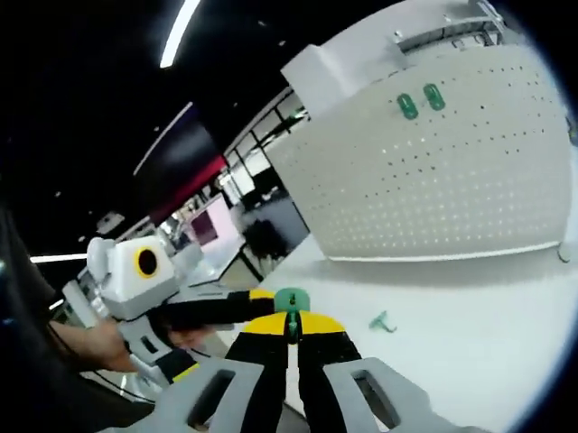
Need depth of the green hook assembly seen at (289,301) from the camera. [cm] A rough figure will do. That's 12 centimetres.
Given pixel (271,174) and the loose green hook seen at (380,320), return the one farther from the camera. Probably pixel (271,174).
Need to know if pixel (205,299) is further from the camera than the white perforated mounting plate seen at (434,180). No
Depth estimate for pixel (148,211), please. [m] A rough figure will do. I'd estimate 0.84 metres.
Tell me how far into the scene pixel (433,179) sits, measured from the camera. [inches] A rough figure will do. Its depth is about 10 inches.
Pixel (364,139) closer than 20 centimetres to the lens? No
